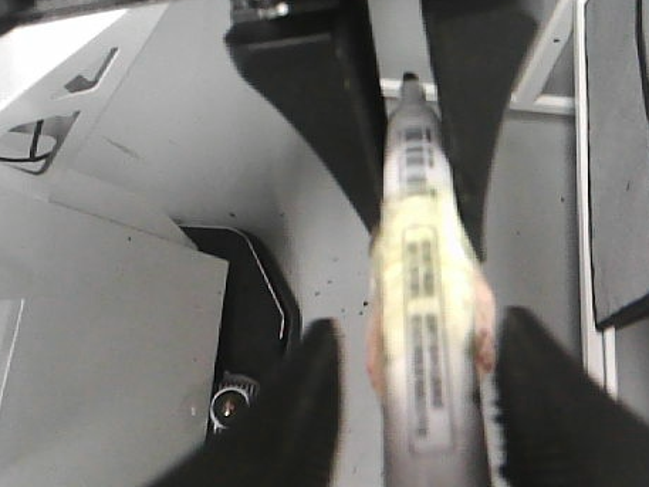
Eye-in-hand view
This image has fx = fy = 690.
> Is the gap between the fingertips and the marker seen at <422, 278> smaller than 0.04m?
Yes
